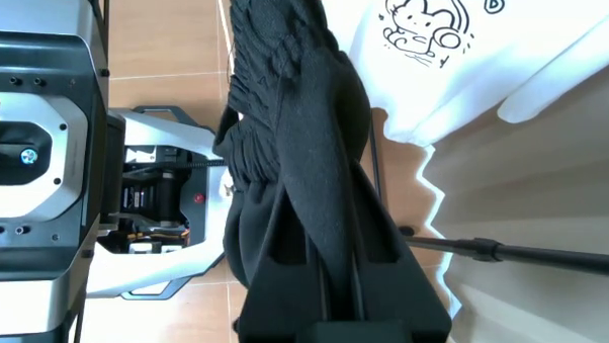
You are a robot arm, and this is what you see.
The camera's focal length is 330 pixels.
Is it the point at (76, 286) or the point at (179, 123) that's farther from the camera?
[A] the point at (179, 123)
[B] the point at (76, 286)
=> A
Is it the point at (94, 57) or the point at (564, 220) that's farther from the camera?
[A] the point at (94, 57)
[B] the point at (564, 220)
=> B
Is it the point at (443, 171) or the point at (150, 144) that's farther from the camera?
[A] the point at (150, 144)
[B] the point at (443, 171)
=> B
